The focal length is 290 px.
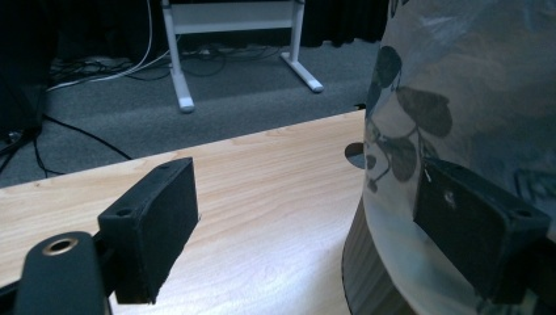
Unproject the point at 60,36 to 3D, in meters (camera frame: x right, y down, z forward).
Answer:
(-1.195, -0.671, 1.548)

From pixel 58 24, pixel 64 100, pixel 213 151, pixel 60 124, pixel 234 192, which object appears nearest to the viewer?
pixel 234 192

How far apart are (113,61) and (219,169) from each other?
1.758 metres

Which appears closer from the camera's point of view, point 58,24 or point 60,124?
point 60,124

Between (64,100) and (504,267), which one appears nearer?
(504,267)

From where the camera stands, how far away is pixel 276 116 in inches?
56.99

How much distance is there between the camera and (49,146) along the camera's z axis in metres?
1.181

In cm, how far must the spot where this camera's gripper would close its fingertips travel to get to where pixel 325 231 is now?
18.0

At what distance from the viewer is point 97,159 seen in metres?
1.156

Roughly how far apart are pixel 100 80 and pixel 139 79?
0.203 m

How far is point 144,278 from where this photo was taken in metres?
0.068

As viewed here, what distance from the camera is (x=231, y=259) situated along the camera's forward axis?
250mm

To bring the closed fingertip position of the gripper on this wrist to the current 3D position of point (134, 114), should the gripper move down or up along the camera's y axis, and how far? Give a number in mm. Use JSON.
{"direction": "up", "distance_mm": 218}

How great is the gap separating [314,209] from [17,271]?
10.19 inches

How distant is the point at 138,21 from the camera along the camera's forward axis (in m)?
1.559

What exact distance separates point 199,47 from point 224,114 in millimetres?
729

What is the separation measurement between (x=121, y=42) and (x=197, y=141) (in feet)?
2.966

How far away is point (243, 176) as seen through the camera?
321 mm

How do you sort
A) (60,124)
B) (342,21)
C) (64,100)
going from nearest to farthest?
(60,124) < (64,100) < (342,21)

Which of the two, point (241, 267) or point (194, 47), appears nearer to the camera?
point (241, 267)

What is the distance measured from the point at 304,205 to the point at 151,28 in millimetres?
1662

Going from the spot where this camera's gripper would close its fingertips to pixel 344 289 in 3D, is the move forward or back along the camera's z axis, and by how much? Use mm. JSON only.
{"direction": "forward", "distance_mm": 125}

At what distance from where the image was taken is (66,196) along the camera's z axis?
281 millimetres

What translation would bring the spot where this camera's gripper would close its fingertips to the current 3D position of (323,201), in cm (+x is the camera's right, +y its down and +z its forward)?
(3.8, 3.8, 19.2)

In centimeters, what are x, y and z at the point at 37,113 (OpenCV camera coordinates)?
(-102.8, -19.2, 120.2)

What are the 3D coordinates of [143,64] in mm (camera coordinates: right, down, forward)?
(-803, -555, 1681)

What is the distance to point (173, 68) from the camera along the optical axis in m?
1.563
